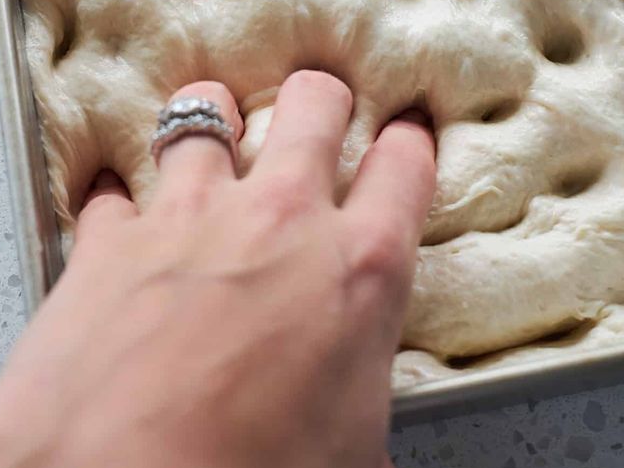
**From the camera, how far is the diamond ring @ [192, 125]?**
roughly 17 in

